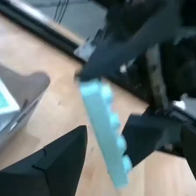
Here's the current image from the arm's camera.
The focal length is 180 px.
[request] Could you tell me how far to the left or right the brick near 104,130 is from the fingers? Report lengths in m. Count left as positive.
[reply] 0.017
